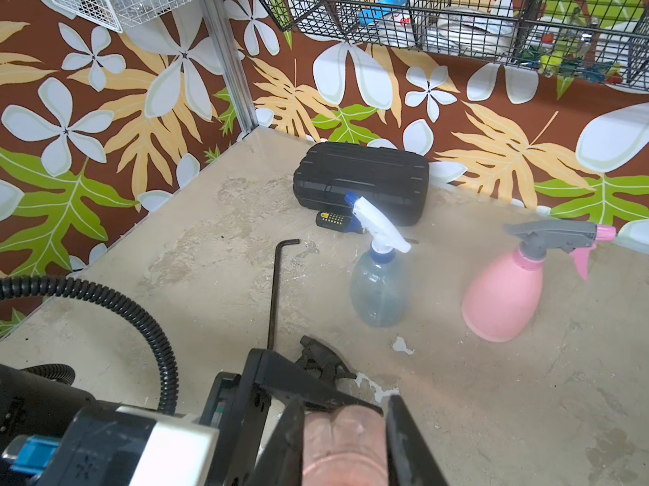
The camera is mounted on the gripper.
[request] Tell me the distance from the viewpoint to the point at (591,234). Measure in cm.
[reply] 27.2
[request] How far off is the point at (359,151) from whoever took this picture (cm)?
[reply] 59.6
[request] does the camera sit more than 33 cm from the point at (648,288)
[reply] yes
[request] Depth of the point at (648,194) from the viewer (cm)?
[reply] 44.8
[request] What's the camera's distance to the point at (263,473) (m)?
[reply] 0.063
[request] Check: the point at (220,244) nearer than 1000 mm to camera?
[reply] yes
